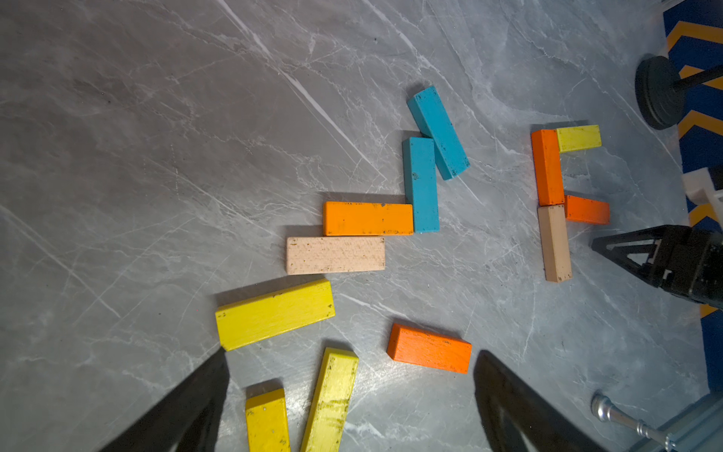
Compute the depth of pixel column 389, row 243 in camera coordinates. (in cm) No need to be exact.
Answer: 25 centimetres
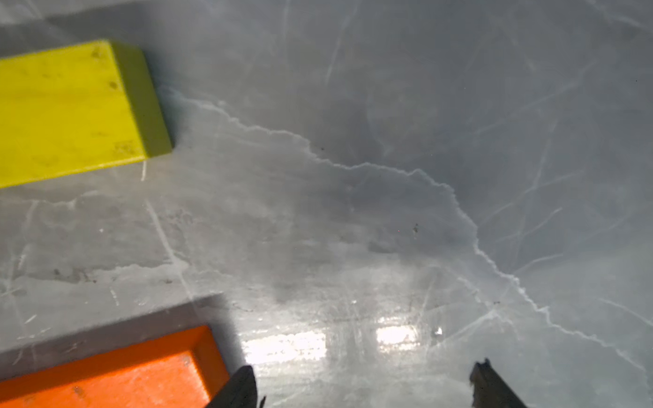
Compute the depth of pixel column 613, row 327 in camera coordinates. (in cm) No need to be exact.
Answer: 11 centimetres
